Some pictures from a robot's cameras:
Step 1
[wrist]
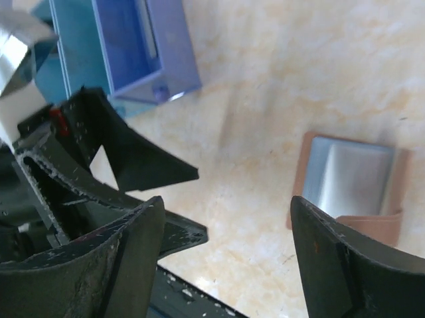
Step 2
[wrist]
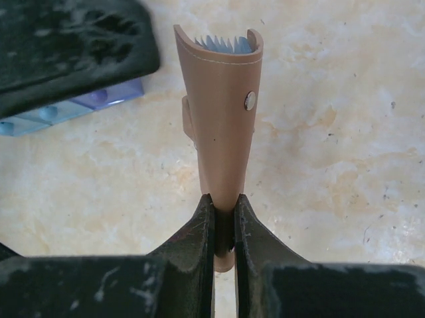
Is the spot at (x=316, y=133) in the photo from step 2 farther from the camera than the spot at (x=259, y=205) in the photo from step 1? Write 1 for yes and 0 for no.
0

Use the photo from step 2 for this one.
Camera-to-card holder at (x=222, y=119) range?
about 10.1 centimeters

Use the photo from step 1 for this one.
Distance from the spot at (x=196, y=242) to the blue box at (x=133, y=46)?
about 27.2 centimeters

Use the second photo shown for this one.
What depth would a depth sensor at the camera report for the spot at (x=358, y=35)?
about 26.5 centimeters

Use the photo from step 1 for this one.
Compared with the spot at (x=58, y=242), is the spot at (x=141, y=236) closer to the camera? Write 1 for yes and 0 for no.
1

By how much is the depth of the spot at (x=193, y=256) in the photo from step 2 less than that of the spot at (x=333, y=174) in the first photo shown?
20.4 centimeters

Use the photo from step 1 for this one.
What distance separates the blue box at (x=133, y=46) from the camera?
about 36.6 centimeters

